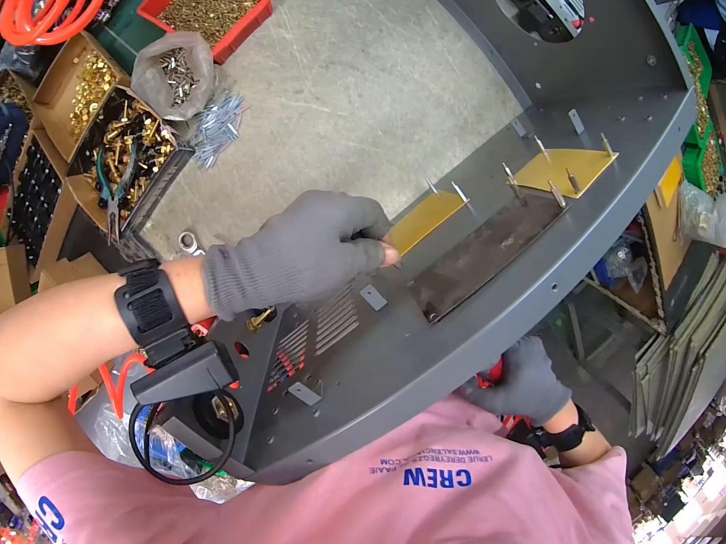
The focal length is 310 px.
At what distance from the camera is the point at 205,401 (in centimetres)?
21.3

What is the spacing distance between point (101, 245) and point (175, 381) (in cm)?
45.8

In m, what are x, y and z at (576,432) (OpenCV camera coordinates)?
(0.242, 0.183, 0.257)

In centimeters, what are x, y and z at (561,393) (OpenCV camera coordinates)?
(21.5, 13.2, 26.9)

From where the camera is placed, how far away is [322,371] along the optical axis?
250mm

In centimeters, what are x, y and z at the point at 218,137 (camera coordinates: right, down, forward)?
(-21.0, -19.6, 38.9)

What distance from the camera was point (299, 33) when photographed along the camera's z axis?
351 millimetres

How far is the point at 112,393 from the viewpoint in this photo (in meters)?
0.192

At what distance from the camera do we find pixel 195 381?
0.518ft

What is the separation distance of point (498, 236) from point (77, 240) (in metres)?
0.663

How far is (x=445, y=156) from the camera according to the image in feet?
1.428

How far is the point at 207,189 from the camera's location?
1.356ft

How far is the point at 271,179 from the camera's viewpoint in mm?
420

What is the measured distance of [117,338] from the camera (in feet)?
0.419
